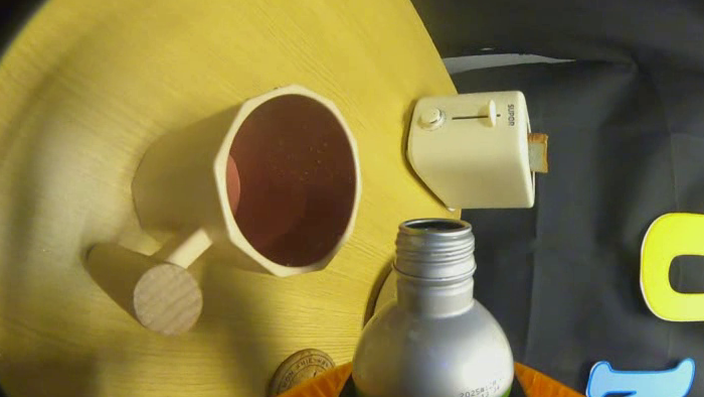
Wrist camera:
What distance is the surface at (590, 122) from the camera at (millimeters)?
676 mm

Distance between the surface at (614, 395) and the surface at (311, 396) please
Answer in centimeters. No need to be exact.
73 cm

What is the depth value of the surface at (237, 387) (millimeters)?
199 mm

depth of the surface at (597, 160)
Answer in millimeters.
631 mm

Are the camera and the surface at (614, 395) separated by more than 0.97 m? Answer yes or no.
no

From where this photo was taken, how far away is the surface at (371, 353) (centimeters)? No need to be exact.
10 cm

